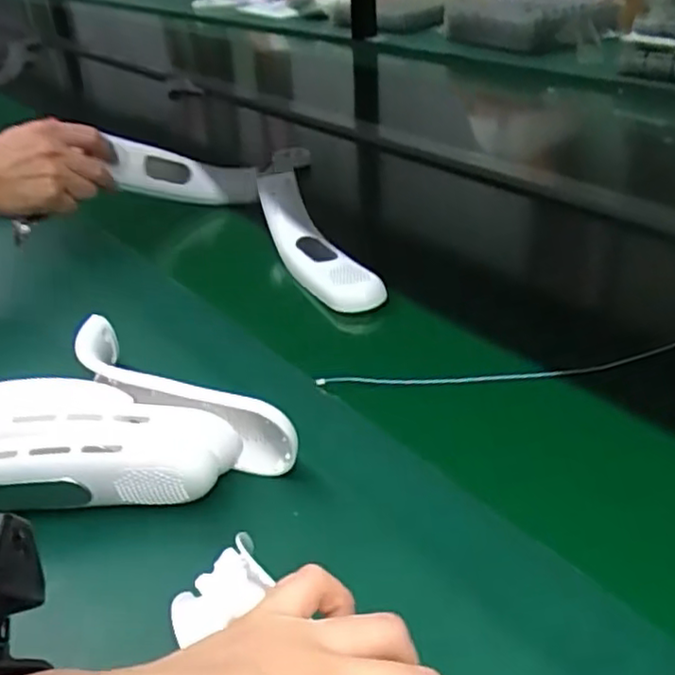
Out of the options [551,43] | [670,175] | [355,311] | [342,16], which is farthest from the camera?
[342,16]

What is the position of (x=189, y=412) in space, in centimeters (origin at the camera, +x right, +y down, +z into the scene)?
(-8.4, 4.3, 38.5)

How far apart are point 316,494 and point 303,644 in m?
0.168

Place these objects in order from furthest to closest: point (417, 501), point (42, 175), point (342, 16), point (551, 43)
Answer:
1. point (342, 16)
2. point (551, 43)
3. point (42, 175)
4. point (417, 501)

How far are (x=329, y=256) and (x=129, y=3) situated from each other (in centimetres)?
160.1

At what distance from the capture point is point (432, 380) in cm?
49.2

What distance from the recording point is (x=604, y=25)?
144.0 cm

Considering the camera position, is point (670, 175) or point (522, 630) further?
point (670, 175)

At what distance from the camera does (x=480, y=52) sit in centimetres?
135.2

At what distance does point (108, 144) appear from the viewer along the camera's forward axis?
68.3cm

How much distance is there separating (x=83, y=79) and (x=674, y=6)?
154.5 centimetres

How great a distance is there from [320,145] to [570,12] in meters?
0.650

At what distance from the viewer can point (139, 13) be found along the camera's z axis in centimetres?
188.2

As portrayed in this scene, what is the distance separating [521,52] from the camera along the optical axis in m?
1.321

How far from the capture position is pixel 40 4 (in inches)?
97.39

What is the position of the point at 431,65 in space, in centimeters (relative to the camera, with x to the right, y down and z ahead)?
(20.0, -57.7, 143.3)

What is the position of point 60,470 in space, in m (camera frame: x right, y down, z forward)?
(-0.149, 0.071, 0.363)

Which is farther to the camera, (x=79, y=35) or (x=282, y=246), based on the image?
(x=79, y=35)

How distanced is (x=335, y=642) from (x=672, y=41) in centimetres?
116.4

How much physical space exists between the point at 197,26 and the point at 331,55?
0.465 metres

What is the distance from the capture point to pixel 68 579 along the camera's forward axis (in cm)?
33.9

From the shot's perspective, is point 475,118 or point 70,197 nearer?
point 70,197

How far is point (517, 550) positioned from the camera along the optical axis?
36.0 cm
